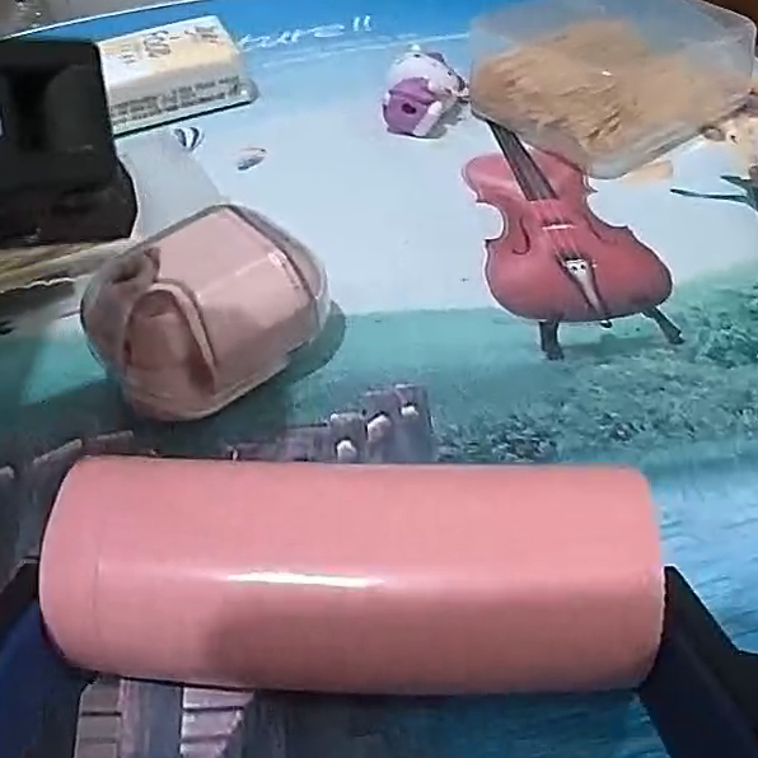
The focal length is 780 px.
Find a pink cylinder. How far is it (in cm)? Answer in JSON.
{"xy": [192, 572], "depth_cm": 10.1}
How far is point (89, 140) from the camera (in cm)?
8.8
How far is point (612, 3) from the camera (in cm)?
24.1
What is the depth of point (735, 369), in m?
0.16
